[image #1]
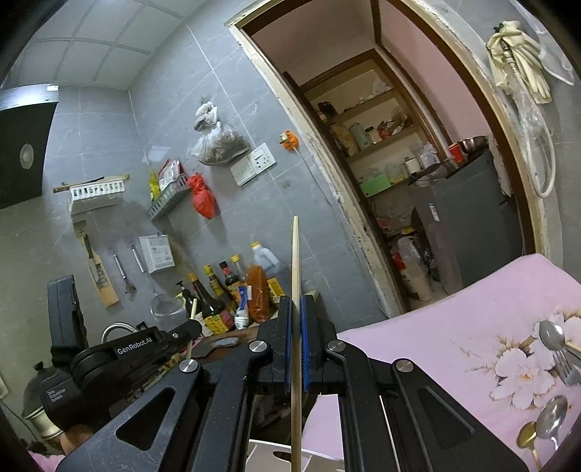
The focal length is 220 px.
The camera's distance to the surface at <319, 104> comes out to 175.3 centimetres.
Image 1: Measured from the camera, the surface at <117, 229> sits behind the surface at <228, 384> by 65.5 centimetres.
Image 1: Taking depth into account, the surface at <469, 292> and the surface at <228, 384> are 42.4 centimetres apart.
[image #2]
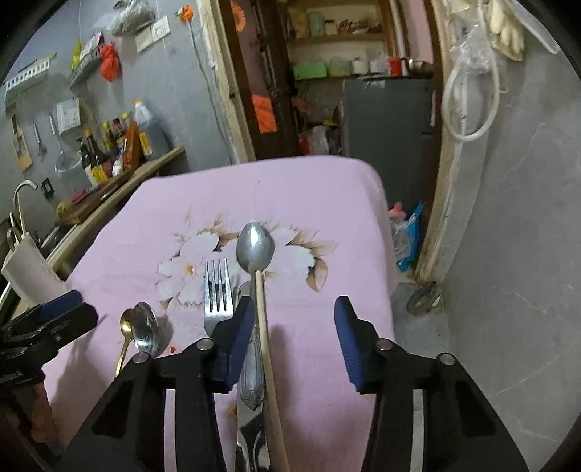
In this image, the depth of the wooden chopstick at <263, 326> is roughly 14.6 centimetres.
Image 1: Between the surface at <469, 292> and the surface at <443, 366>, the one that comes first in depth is the surface at <443, 366>.
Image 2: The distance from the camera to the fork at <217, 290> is 18.3 centimetres.
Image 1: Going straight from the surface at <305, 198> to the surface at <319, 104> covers 155.1 centimetres.
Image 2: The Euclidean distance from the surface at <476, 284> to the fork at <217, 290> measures 78.6 centimetres.
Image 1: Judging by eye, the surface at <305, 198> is 72.6 centimetres from the camera.
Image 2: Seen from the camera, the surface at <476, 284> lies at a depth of 55.4 centimetres.
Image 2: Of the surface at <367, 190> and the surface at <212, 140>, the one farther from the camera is the surface at <212, 140>.
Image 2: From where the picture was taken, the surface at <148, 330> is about 13.3 centimetres away.
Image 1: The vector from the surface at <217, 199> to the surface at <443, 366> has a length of 87.3 centimetres.
